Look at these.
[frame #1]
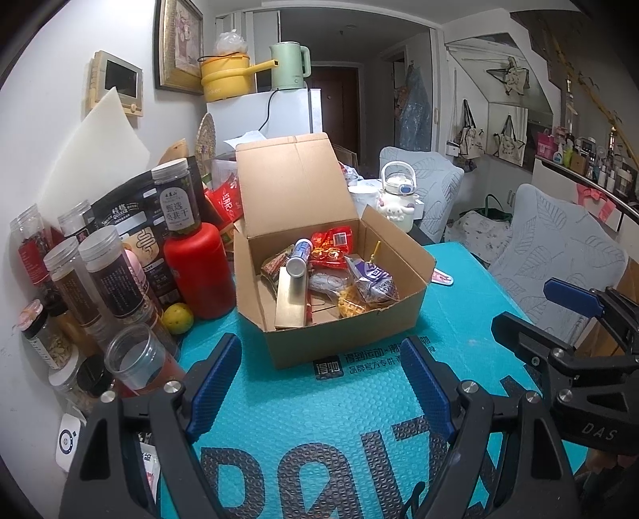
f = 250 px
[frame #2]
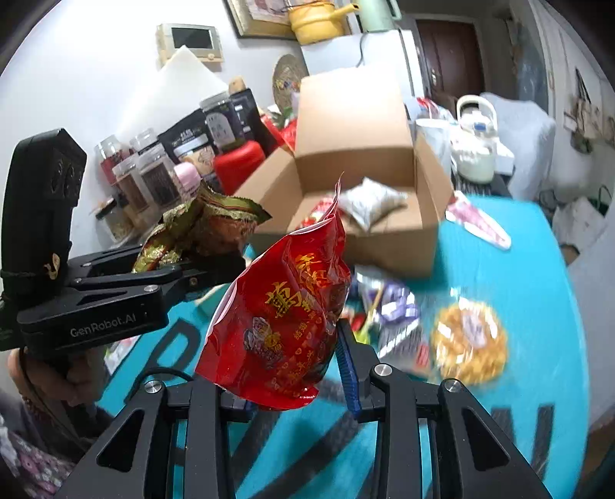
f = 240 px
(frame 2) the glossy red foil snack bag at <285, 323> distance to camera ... 8.2 cm
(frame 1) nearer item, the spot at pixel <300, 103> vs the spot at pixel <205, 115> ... The spot at pixel <205, 115>
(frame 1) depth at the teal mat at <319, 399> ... 28.3 cm
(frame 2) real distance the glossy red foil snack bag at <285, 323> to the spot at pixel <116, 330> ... 7.1 cm
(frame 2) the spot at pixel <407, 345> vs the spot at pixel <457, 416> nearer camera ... The spot at pixel <457, 416>
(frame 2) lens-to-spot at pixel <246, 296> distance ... 7.2 cm
